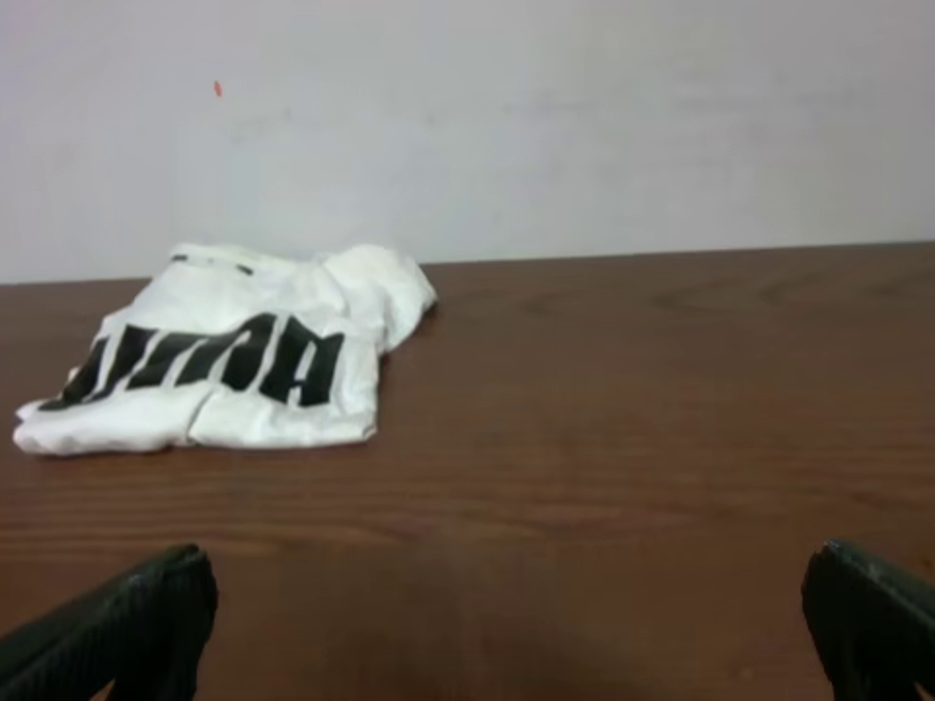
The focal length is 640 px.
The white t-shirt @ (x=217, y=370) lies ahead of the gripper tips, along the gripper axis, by 279 millimetres.
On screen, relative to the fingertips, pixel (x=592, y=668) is lower.
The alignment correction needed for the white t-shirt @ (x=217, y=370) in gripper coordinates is 186 millimetres to the left and 113 millimetres down.
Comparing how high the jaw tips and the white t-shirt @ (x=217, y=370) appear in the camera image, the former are lower.
